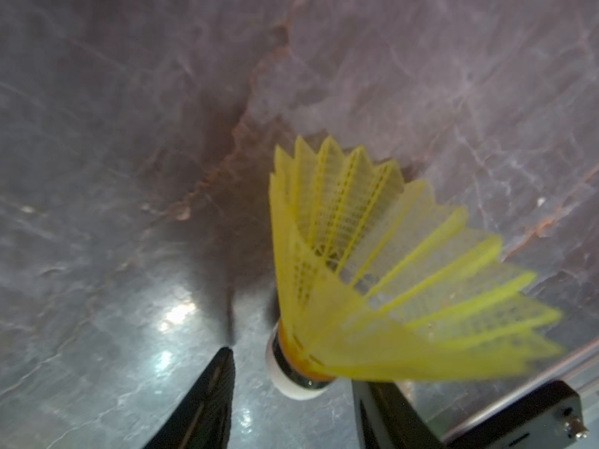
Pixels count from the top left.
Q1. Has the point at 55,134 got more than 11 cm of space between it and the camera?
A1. no

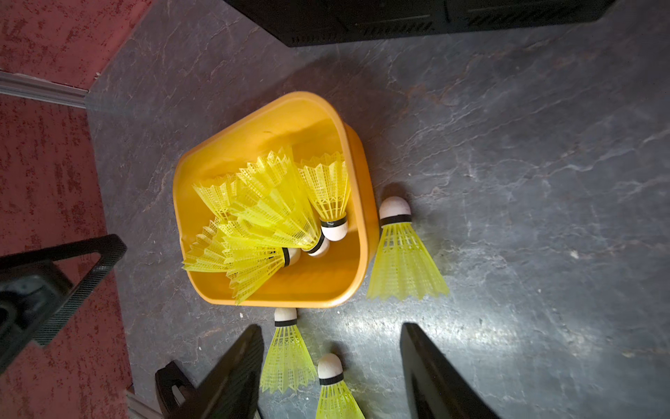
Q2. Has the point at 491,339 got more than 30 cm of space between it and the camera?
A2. no

